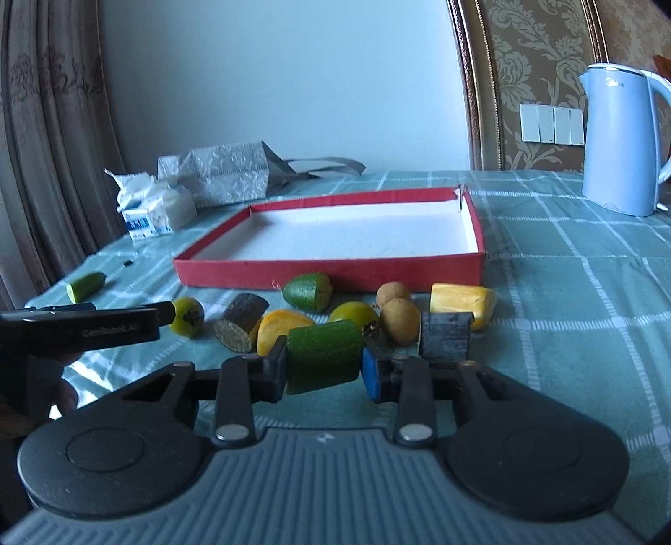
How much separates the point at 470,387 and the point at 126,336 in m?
0.178

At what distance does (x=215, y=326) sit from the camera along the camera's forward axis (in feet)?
0.729

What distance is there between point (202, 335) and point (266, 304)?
0.230 feet

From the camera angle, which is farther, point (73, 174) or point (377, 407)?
point (73, 174)

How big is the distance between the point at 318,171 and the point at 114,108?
1001mm

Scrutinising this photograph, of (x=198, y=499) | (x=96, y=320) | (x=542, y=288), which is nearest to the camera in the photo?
(x=198, y=499)

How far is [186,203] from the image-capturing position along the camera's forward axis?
586 mm

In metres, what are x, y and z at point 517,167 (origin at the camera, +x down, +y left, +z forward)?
(-0.235, -0.455, 0.605)

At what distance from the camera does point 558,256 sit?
0.254 metres

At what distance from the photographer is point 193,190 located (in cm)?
62.6

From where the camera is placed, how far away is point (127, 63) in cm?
84.7

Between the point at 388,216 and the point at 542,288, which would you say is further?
the point at 388,216

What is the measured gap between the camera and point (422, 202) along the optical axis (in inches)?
15.59

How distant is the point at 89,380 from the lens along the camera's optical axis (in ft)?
0.698

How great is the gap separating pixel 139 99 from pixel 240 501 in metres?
1.301

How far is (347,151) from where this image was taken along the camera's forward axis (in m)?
0.800

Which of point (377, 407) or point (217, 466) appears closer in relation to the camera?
point (217, 466)

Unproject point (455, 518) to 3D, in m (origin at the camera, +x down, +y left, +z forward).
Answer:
(0.039, -0.020, 0.033)

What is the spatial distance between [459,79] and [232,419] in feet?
2.646

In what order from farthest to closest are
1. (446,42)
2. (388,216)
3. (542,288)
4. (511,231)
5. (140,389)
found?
(446,42)
(388,216)
(511,231)
(542,288)
(140,389)

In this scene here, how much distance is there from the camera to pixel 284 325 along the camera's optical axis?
210 mm

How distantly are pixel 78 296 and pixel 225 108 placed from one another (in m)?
0.730

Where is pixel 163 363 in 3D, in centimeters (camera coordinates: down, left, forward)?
(7.9, 13.2, 22.4)
